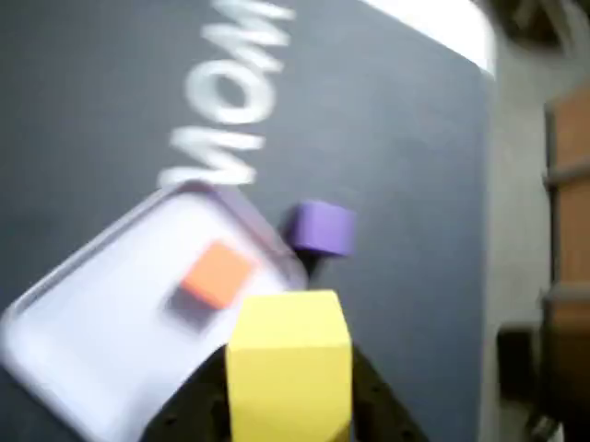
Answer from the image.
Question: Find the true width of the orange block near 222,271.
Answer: 21 millimetres

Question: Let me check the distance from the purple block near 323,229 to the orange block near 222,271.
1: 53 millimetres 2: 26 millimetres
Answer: 1: 53 millimetres

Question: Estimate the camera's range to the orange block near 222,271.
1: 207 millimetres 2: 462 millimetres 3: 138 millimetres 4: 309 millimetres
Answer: 3: 138 millimetres

